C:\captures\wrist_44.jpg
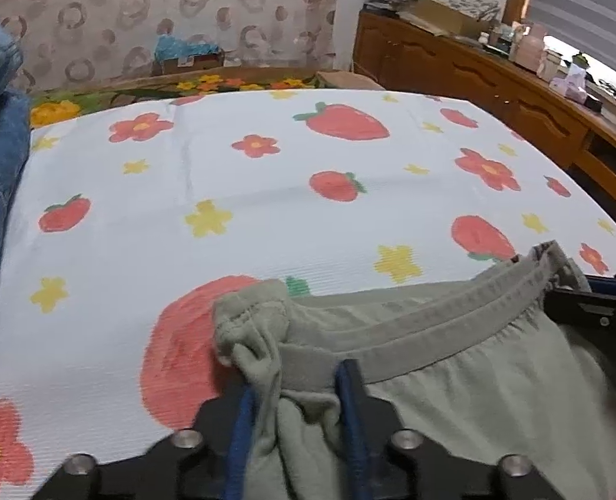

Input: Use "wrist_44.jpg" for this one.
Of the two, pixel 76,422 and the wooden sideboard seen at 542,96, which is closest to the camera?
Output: Pixel 76,422 is nearer the lens.
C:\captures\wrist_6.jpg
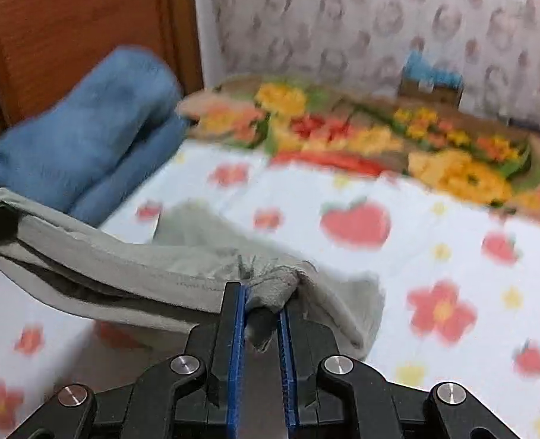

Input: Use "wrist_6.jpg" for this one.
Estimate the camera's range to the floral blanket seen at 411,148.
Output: Roughly 41.9 inches from the viewpoint.
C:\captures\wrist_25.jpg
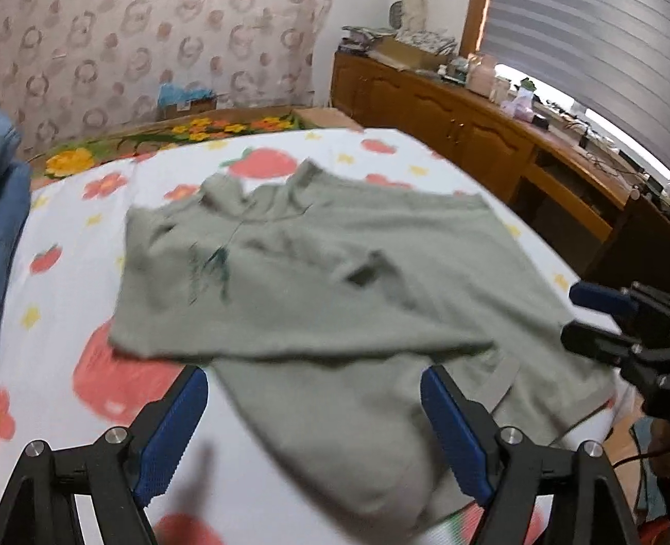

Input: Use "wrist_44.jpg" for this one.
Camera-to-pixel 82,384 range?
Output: 4.3 inches from the camera.
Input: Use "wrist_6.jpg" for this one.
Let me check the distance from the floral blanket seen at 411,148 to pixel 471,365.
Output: 35.1 inches
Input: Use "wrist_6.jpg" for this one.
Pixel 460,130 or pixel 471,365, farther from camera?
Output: It's pixel 460,130.
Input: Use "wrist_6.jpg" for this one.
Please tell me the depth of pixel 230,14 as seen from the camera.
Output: Estimated at 78.4 inches.
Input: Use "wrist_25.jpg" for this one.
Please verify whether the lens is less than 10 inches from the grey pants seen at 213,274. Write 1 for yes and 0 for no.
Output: 1
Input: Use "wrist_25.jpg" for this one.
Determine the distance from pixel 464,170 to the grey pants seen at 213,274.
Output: Approximately 56.0 inches.
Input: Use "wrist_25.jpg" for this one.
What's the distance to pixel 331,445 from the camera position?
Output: It's 5.1 inches away.
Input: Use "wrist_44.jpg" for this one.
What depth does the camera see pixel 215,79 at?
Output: Somewhere near 43.9 inches.
